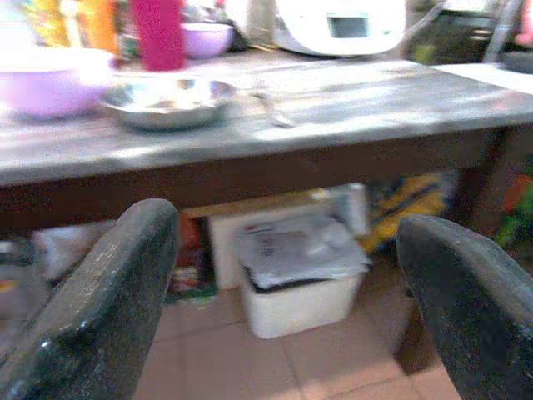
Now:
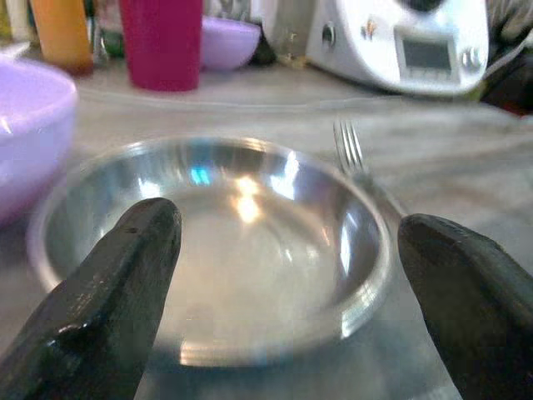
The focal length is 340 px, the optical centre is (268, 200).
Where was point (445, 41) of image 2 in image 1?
[363, 13]
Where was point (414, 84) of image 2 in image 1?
[340, 49]
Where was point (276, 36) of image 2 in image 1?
[249, 32]
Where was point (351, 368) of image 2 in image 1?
[209, 136]
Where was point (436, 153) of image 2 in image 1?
[326, 83]
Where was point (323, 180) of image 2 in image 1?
[222, 85]
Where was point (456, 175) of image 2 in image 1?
[328, 91]
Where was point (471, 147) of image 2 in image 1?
[358, 79]
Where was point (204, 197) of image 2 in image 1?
[167, 99]
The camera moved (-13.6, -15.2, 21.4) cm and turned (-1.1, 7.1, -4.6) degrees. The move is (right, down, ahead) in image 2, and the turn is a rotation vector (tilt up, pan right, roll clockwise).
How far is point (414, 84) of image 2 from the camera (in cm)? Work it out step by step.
Same point in image 1: (340, 49)
Lens distortion: small
Corrected for the turn = (340, 49) rotated by (1.1, -7.1, 4.6) degrees = (309, 49)
Shift in x = 309 - 414 = -105 px
Pixels from centre = 309 - 268 = 41 px
Depth = (focal length * move right - pixels from centre * move ahead) / shift = (340 * (-13.6) - 41 * 21.4) / (-105) = (-4624 - 877.4) / (-105) = -5501.4 / (-105) = 52.4 cm
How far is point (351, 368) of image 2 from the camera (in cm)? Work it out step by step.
Same point in image 1: (209, 136)
Lens distortion: small
Corrected for the turn = (209, 136) rotated by (1.1, -7.1, 4.6) degrees = (170, 121)
Shift in y = 121 - 368 = -247 px
Pixels from centre = 121 - 200 = -79 px
Depth = (focal length * move down - pixels from centre * move ahead) / shift = (340 * (-15.2) - (-79) * 21.4) / (-247) = (-5168 - (-1690.6)) / (-247) = -3477.4 / (-247) = 14.1 cm
